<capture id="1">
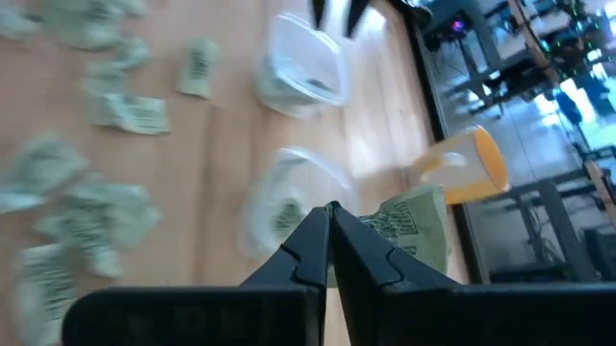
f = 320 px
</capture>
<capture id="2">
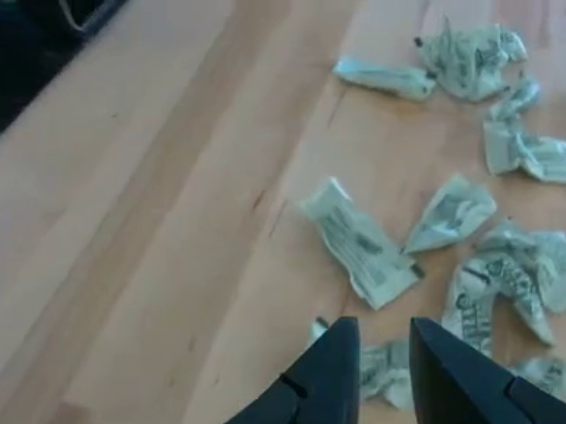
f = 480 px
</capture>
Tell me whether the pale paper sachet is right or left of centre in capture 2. right
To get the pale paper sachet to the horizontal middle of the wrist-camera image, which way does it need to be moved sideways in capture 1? right
